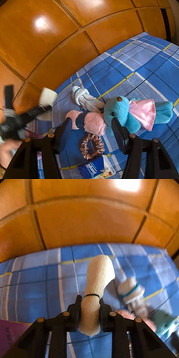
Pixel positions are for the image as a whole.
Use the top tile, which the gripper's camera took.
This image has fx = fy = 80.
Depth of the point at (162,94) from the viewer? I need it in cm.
15cm.
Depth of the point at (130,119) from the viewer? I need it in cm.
13cm.
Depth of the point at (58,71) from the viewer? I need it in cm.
41cm.
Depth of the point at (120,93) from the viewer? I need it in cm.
22cm.
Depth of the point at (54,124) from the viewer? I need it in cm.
29cm.
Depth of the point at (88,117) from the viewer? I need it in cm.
19cm.
